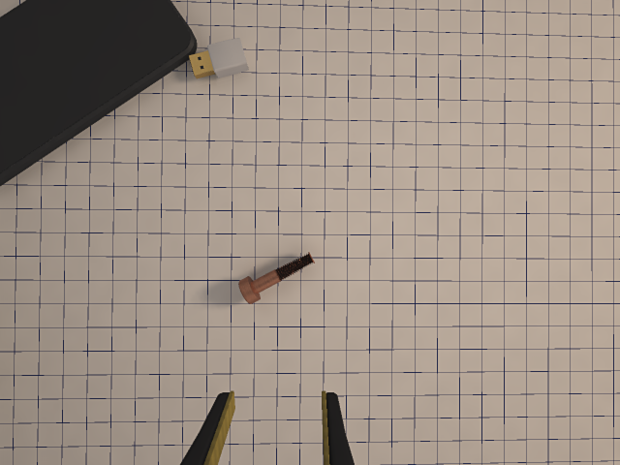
From where this photo was taken, how far away is the plug located at (220, 59)? Round it.
18 centimeters
How far is the phone located at (78, 68) from me, looking through this camera? Round it.
18 centimeters
Could you estimate how far the bolt located at (271, 278) is from the camera? Round it.
18 centimeters
Checking: how far is the spot at pixel (470, 222) from my camera right now? Round it.
19 centimeters
Distance from camera to the spot at pixel (418, 129): does it exceed 45 centimeters? Answer yes or no.
no
